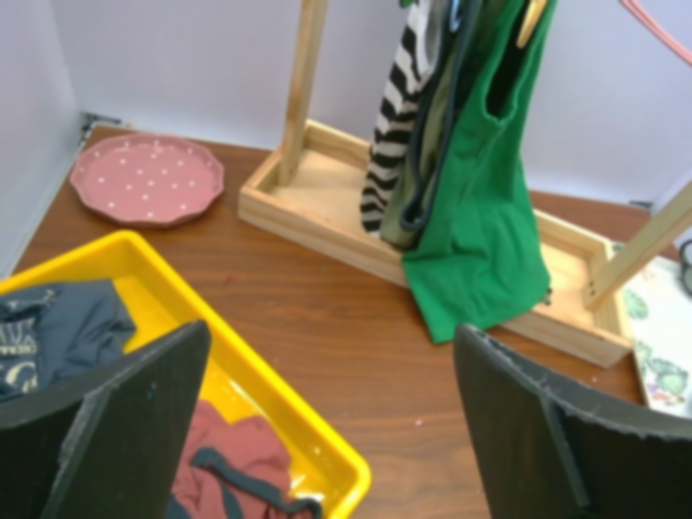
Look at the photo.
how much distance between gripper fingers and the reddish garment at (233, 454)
approximately 10.8 inches

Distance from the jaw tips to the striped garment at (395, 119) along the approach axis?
approximately 13.5 inches

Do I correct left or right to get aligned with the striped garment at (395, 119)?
right

